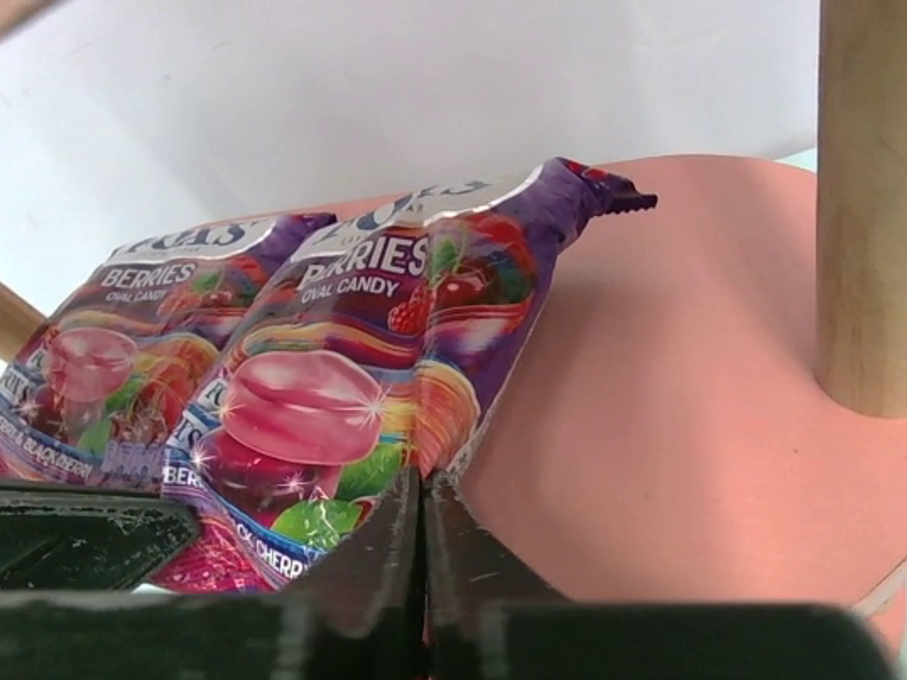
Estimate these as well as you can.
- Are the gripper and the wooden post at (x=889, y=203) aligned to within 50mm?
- No
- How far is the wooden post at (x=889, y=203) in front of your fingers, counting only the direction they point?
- 0.011m
